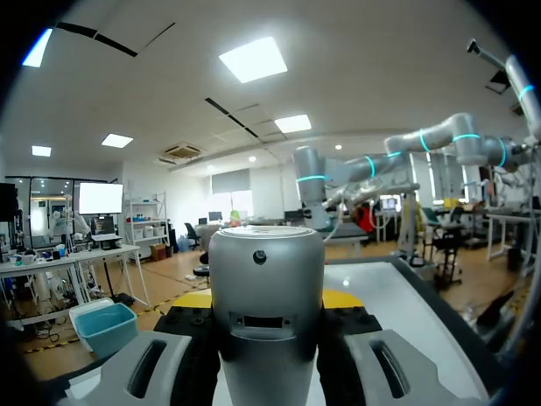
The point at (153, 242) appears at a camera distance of 161.9 inches.
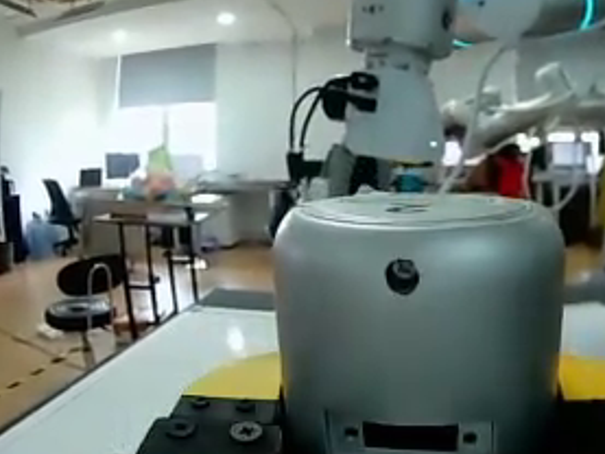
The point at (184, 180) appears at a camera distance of 95.4 inches.
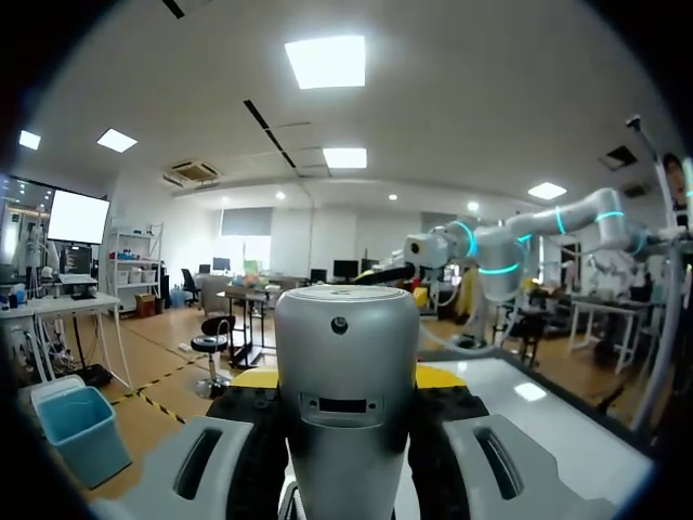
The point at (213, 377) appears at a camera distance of 56.9 inches.
